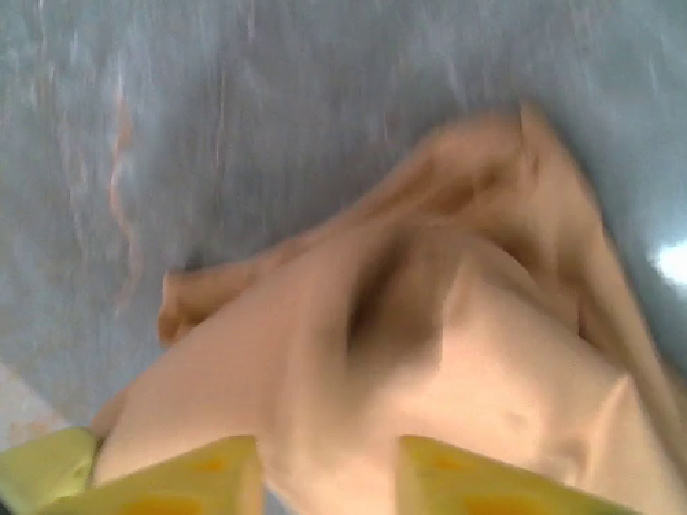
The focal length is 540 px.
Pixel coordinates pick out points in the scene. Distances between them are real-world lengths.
Say how far the spot at pixel [572, 92] is from the spot at pixel [612, 148]. Tell me briefly. Answer: About 1.6 cm, straight-line.
Say how far the spot at pixel [536, 465] is from the spot at pixel [103, 18]. Tell me briefly. Answer: About 18.8 cm, straight-line.
Say how far the spot at pixel [124, 245] is from the spot at pixel [508, 162]. Tell me briefly. Answer: About 20.1 cm, straight-line.
What's the range from the camera to the spot at pixel [536, 465]? Tell me briefly. Answer: Estimated at 13.9 cm.
If you measured from the camera, how much farther would the spot at pixel [124, 245] be than the spot at pixel [103, 18]? Tell me briefly. Answer: Approximately 9.1 cm.
Depth of the spot at pixel [572, 92] from the viewer? Tell me briefly. Answer: Roughly 11.9 cm.
distance camera the spot at pixel [612, 148]
Tell me briefly. Answer: Roughly 12.2 cm.
What distance is the spot at pixel [508, 162] from the camera at? Tell me briefly. Answer: Roughly 13.3 cm from the viewpoint.
